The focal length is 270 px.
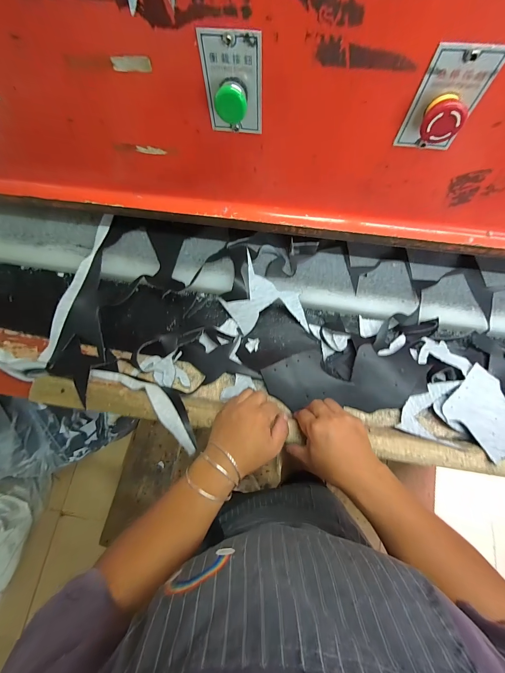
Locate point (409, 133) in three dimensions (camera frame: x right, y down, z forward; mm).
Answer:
(173, -223, 299)

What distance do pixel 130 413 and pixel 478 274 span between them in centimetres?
62.0

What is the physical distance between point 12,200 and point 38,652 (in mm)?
615

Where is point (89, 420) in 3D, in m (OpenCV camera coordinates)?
(-0.597, 0.309, 0.997)

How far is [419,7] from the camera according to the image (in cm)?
21.4

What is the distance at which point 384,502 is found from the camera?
1.013 ft

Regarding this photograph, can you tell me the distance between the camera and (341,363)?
0.464 metres

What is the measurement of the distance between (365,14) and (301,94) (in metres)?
0.075

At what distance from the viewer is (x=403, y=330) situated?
47.4cm

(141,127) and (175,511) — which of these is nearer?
(175,511)

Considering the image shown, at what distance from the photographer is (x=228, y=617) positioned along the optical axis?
17.8 centimetres

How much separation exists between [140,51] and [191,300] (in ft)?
1.067

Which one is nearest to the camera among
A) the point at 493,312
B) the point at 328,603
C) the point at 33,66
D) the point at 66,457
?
the point at 328,603

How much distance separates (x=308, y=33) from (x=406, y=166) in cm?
18.5

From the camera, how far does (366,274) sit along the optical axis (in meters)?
0.481

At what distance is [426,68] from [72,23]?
0.330 m

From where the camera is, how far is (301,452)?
0.366 meters

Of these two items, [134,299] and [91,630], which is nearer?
[91,630]

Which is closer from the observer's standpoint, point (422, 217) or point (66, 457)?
point (422, 217)

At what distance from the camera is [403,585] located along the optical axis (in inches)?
8.33

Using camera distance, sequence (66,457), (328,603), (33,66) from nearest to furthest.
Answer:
(328,603)
(33,66)
(66,457)

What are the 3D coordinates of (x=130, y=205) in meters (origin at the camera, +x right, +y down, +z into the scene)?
(-0.206, -0.222, 0.461)

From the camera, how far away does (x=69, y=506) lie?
1278mm
